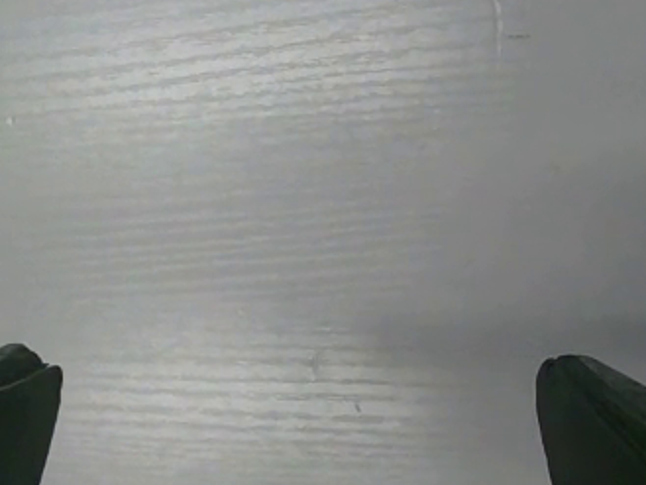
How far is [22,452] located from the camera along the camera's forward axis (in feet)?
0.44

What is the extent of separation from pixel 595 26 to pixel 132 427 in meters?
0.17

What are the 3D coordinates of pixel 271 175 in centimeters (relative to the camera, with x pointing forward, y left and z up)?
(23.5, 1.4, 1.8)

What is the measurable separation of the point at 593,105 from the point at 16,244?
0.550 feet

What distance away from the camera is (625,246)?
0.725 feet

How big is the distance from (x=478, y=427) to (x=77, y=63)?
5.98 inches

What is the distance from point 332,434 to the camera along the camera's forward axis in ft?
0.79

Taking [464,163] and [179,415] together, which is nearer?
[464,163]

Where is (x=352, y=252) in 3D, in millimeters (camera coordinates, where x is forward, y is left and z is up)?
(234, -8, -3)

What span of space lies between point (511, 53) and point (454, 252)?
0.05m

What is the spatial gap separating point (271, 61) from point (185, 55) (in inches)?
0.97

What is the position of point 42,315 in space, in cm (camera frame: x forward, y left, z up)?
(25.2, 8.4, -2.2)

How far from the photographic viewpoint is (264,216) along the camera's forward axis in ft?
0.78

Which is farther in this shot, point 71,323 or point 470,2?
point 71,323

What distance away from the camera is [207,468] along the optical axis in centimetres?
24.8

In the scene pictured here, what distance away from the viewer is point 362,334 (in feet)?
0.77

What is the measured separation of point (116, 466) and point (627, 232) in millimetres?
161

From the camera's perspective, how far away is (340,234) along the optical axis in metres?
0.23

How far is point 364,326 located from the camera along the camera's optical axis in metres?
0.24

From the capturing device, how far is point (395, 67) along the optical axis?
0.741 feet

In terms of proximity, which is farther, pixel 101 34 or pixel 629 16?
pixel 101 34
